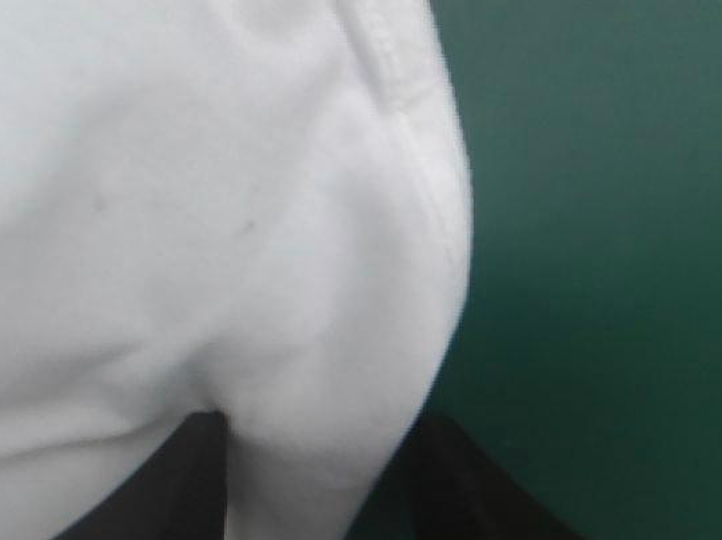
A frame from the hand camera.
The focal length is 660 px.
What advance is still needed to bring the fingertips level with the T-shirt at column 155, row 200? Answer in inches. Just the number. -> 0.2
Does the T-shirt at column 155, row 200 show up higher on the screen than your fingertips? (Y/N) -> Y
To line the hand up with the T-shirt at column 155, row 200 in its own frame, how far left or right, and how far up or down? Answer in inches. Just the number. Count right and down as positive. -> [-1.1, -1.9]
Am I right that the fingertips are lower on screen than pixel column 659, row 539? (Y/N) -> N
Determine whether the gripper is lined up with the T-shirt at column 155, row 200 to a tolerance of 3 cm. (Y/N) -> N
